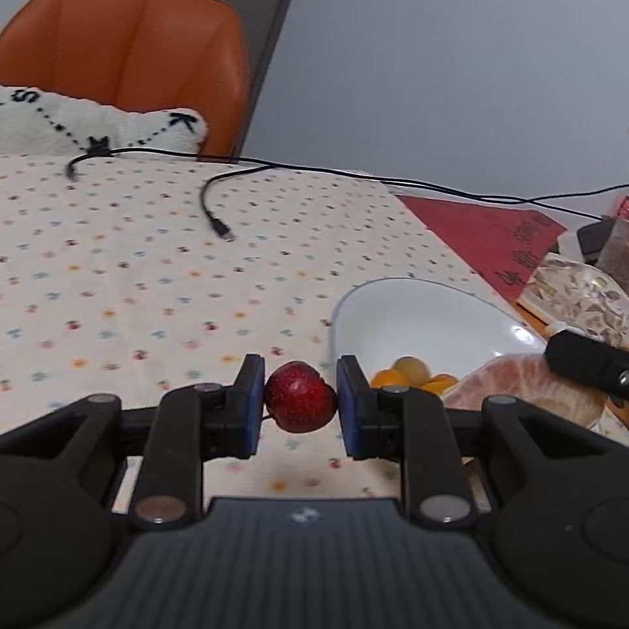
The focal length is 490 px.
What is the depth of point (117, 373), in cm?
24.4
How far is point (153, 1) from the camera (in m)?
0.775
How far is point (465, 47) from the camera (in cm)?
104.9
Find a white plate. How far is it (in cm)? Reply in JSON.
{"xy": [385, 321], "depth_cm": 33.3}
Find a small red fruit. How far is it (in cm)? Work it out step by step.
Location: (302, 403)
Endpoints: (275, 420), (322, 378)
Span in the image = √((322 − 275)² + (420 − 378)²) = 63 px
Real span ≈ 1.8 cm
Depth = focal length × real span ÷ span in the image = 490 × 1.8 ÷ 63 = 14.0 cm
